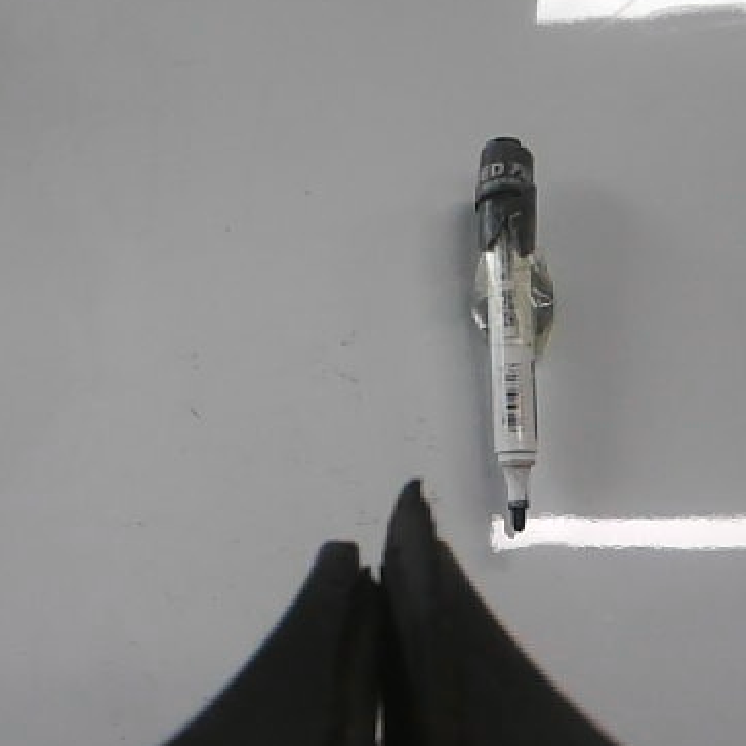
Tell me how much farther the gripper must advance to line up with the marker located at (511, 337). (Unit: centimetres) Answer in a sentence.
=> Counting only the direction the gripper points, the marker located at (511, 337) is ahead of the jaw tips by 23.0 centimetres.
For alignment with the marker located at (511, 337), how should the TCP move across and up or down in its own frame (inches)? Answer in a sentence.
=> Aligning the claw with the marker located at (511, 337) in the tool frame takes 1.8 inches to the right and 1.3 inches down.
